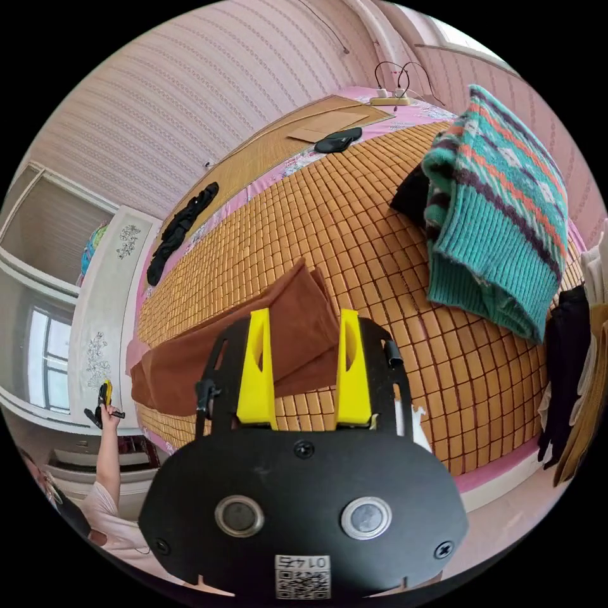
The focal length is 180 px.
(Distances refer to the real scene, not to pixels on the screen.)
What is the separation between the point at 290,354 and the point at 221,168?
126.1cm

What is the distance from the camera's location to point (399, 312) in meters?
0.23

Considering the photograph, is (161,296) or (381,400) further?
(161,296)

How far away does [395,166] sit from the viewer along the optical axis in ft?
0.95

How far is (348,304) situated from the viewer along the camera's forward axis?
0.908 ft

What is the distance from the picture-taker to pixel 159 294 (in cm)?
73.7

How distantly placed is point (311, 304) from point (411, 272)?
17.2 centimetres

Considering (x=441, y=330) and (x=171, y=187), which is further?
(x=171, y=187)

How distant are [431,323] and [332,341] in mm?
149

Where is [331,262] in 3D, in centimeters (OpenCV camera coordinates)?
(4.8, -8.4, 31.0)

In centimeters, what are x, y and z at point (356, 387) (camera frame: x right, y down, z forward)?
(2.1, 3.2, 6.8)

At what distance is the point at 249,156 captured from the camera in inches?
27.72

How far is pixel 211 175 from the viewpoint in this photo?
93.2 centimetres

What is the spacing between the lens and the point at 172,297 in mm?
624

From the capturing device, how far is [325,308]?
0.956 ft

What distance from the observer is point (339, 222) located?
32.5cm

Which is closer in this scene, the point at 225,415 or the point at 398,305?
the point at 225,415

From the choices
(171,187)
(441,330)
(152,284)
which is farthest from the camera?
(171,187)

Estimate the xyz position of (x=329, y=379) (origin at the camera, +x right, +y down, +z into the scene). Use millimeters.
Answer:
(37, 107, 257)

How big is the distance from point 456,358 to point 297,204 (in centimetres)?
45.1

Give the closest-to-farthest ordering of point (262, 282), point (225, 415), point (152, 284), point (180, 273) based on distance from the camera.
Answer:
point (225, 415) < point (262, 282) < point (180, 273) < point (152, 284)

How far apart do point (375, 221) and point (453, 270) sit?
6.47 inches

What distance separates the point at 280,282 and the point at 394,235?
22.8cm
